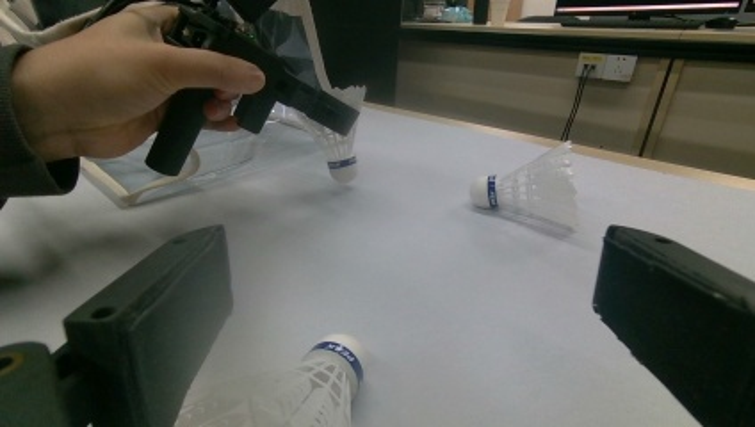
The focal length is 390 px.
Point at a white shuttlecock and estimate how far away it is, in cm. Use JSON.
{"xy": [533, 193], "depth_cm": 28.0}
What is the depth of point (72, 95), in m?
0.20
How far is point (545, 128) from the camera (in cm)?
150.2
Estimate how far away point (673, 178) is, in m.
0.37
